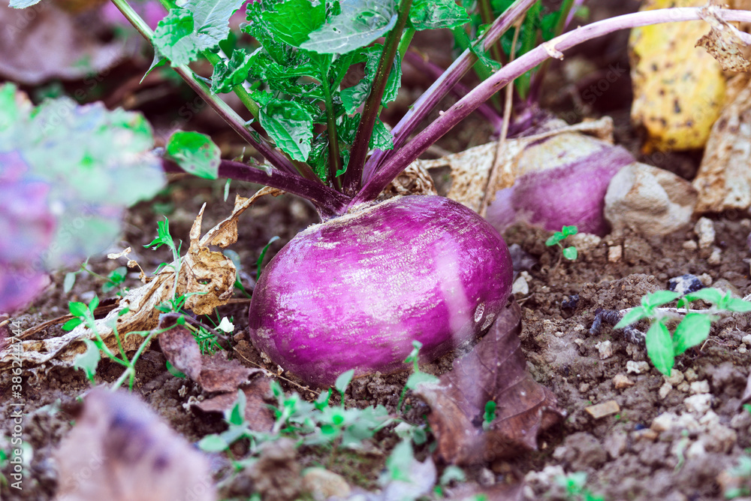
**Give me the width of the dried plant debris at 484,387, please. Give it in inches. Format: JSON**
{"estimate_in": 2.2}

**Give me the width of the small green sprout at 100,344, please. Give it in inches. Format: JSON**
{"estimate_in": 1.2}

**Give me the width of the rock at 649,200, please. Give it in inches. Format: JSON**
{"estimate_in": 1.7}

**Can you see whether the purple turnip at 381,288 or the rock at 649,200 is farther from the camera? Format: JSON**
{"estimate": "rock"}

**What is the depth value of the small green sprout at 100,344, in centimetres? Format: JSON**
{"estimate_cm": 28.3}

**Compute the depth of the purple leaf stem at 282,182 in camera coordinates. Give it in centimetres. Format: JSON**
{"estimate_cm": 29.8}

